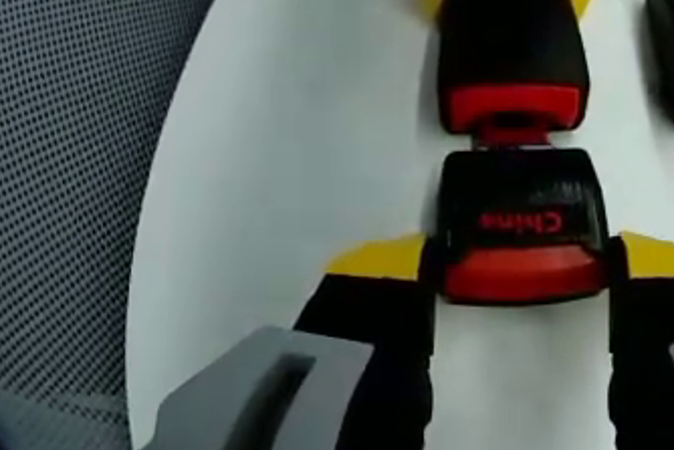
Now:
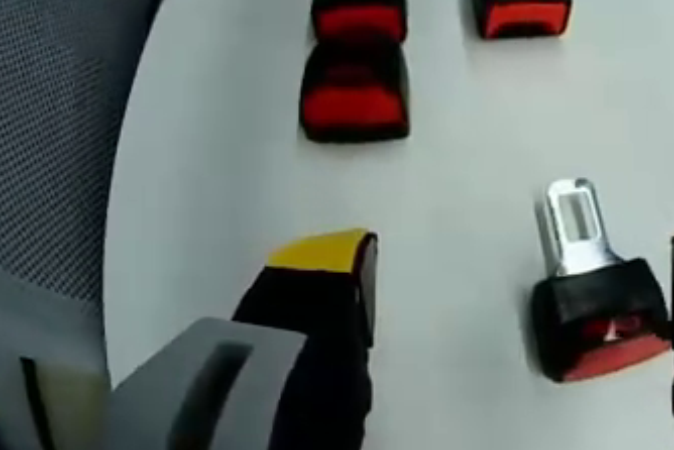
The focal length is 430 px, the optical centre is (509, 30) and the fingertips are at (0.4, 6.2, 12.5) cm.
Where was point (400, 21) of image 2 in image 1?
[578, 103]
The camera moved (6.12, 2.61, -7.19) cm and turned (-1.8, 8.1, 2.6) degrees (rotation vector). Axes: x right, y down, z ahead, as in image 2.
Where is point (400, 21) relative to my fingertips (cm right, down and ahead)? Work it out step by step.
In image 1: (578, 103)
Lens distortion: small
Corrected for the turn = (578, 103) rotated by (1.8, -8.1, -2.6) degrees = (519, 87)
Disparity in x = 519 - 400 = 119 px
Pixels from centre = 519 - 509 = 10 px
Depth = (focal length * move right - pixels from centre * move ahead) / disparity = (430 * 6.12 - 10 * (-7.19)) / 119 = (2631.6 - (-71.9)) / 119 = 2703.5 / 119 = 22.7 cm
Right of the camera = (x - centre x) * depth / focal length = (400 - 509) * 22.7 / 430 = -5.8 cm
Down from the camera = (y - centre y) * depth / focal length = (21 - 30) * 22.7 / 430 = -0.5 cm
From the fingertips = (right, down, depth) - fingertips = (-5.8, -0.5, 22.7) - (0.4, 6.2, 12.5) = (-6.2, -6.7, 10.2) cm
Between the fingers? no
